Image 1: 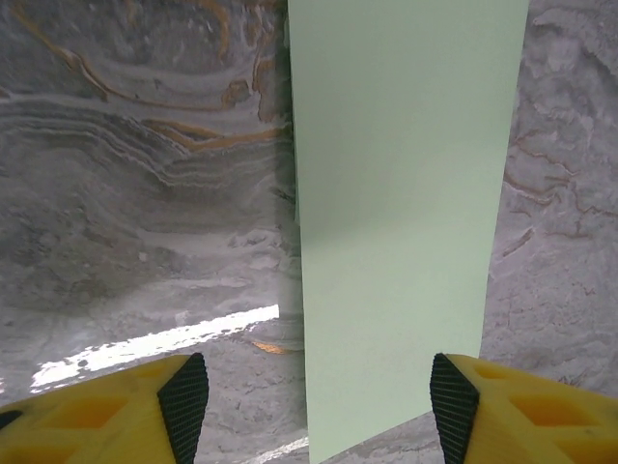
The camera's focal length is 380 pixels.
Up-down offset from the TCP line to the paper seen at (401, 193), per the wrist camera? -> Up: 0.8 in
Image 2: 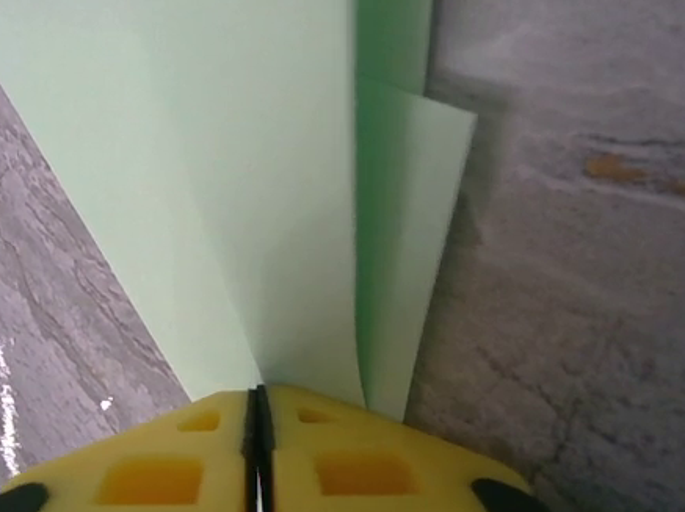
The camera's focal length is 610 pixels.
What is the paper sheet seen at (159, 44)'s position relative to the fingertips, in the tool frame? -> Left: 0.6 in / up: 2.1 in / forward: 0.6 in
